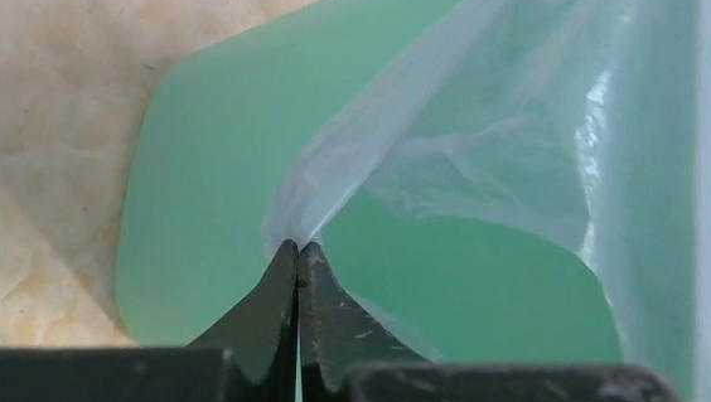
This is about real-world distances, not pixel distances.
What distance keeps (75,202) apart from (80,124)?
1.60 inches

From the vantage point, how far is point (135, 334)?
0.911ft

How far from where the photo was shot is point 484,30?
157mm

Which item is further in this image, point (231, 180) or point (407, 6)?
point (231, 180)

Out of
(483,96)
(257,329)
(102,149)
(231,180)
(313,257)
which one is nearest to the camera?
(257,329)

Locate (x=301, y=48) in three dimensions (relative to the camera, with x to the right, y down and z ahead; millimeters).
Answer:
(-21, -59, 209)

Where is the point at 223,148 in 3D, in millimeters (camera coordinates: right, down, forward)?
(-58, -23, 234)

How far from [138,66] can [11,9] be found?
0.069 metres

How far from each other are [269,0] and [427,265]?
27.3 centimetres

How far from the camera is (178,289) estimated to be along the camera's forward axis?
0.245m

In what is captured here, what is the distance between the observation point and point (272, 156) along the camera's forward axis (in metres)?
0.209

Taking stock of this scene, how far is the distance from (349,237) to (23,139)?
6.97 inches

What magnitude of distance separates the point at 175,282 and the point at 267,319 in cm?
16.9

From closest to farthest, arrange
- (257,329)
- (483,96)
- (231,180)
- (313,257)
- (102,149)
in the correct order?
(257,329) → (313,257) → (483,96) → (231,180) → (102,149)

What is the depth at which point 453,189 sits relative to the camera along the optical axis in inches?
6.49

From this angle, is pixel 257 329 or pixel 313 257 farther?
pixel 313 257

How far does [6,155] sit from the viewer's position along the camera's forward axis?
24.0cm

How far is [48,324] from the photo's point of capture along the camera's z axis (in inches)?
10.09

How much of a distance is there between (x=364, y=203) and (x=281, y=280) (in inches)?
2.52

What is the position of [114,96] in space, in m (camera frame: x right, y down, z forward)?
(-0.131, -0.057, 0.283)

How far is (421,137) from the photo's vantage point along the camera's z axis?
0.166m

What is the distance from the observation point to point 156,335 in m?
0.260

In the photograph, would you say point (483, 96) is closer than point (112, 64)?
Yes
